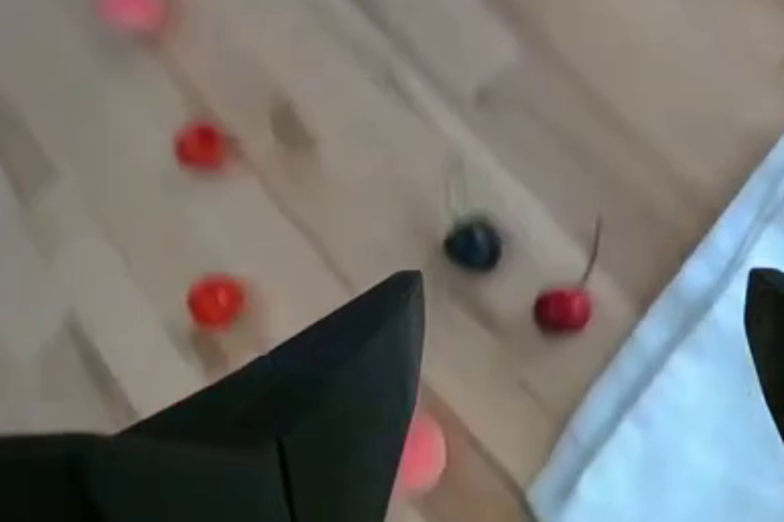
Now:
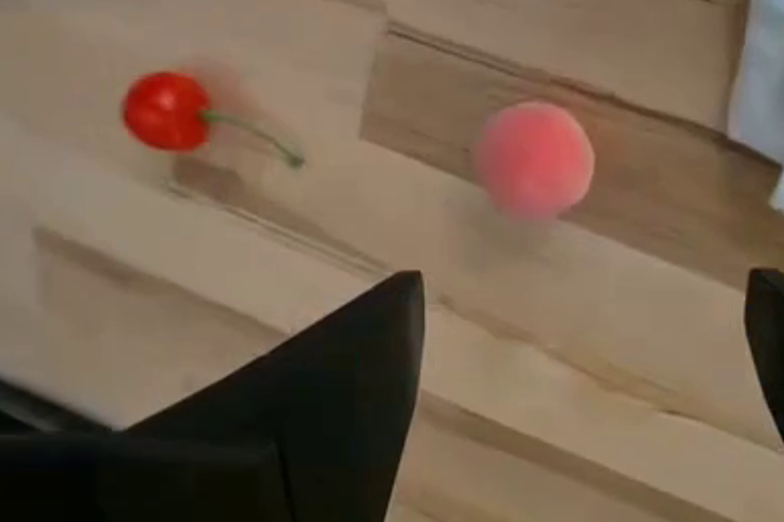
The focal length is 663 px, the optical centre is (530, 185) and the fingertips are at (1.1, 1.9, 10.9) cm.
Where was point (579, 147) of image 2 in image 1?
[438, 456]
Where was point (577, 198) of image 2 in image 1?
[421, 489]
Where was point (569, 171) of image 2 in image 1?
[423, 468]
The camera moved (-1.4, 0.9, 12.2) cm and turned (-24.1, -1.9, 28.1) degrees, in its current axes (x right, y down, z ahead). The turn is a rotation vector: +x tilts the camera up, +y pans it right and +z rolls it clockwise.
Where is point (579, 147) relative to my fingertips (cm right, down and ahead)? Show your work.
Same point in image 1: (438, 456)
Lens distortion: small
Without the rotation = (438, 456) rotated by (24.1, 1.9, -28.1) degrees = (529, 178)
Shift in x = 529 - 579 = -50 px
Pixels from centre = 529 - 530 = -1 px
Depth = (focal length * move right - pixels from centre * move ahead) / shift = (663 * (-1.4) - (-1) * 12.2) / (-50) = (-928.2 - (-12.2)) / (-50) = -916 / (-50) = 18.3 cm
Right of the camera = (x - centre x) * depth / focal length = (579 - 530) * 18.3 / 663 = 1.4 cm
Down from the camera = (y - centre y) * depth / focal length = (147 - 185) * 18.3 / 663 = -1.0 cm
Offset = (right, down, depth) - fingertips = (1.4, -1.0, 18.3) - (1.1, 1.9, 10.9) = (0.3, -2.9, 7.4) cm
If I closed now, would that point be between the fingertips? no
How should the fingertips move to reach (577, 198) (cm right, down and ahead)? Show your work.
Same point in image 1: (421, 489)
Lens distortion: small
Without the rotation = (421, 489) rotated by (24.1, 1.9, -28.1) degrees = (529, 209)
Shift in x = 529 - 577 = -48 px
Pixels from centre = 529 - 530 = -1 px
Depth = (focal length * move right - pixels from centre * move ahead) / shift = (663 * (-1.4) - (-1) * 12.2) / (-48) = (-928.2 - (-12.2)) / (-48) = -916 / (-48) = 19.1 cm
Right of the camera = (x - centre x) * depth / focal length = (577 - 530) * 19.1 / 663 = 1.4 cm
Down from the camera = (y - centre y) * depth / focal length = (198 - 185) * 19.1 / 663 = 0.4 cm
Offset = (right, down, depth) - fingertips = (1.4, 0.4, 19.1) - (1.1, 1.9, 10.9) = (0.3, -1.5, 8.2) cm
If I closed now, would that point be between the fingertips? no
